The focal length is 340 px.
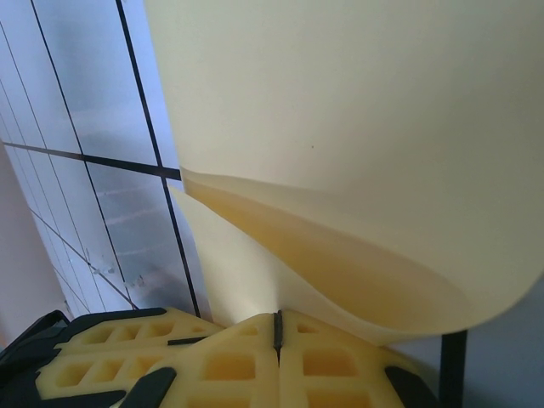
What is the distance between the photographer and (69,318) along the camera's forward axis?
0.63 m

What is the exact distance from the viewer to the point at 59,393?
10.0 centimetres

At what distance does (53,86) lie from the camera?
0.19m

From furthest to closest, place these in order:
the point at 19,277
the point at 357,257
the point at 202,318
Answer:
the point at 19,277, the point at 202,318, the point at 357,257

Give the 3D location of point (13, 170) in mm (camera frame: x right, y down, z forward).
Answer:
(-391, -56, 503)

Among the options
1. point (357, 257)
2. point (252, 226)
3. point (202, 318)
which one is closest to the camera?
point (357, 257)

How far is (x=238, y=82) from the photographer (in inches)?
3.00

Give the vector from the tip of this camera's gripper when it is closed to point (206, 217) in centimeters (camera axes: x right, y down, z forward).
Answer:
(-2.3, -3.1, 1.4)

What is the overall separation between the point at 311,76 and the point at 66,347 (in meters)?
0.13

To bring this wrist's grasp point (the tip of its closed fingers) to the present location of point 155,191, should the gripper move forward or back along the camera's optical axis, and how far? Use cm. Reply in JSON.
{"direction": "forward", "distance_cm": 3.9}

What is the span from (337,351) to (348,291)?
0.01m

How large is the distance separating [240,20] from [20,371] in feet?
0.45

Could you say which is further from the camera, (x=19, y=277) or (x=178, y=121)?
(x=19, y=277)

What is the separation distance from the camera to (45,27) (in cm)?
16.3

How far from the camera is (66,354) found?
0.12m

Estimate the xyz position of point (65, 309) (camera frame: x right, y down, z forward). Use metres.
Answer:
(-0.382, 0.189, 0.615)

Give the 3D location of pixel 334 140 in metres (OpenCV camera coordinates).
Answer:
(0.012, -0.012, 0.062)

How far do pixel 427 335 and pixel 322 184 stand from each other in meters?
0.03

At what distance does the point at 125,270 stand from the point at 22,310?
0.51m

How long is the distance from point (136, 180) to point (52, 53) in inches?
3.52

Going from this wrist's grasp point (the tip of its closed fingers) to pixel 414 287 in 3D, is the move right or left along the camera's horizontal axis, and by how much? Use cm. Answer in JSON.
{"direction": "right", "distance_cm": 2.4}

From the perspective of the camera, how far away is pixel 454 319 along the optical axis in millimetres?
57

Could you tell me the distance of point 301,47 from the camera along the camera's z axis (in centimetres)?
6.1

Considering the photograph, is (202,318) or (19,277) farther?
(19,277)

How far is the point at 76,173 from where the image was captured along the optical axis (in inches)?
8.59

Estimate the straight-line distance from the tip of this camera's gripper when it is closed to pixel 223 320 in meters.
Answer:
0.04

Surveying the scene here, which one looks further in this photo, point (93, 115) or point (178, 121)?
point (93, 115)
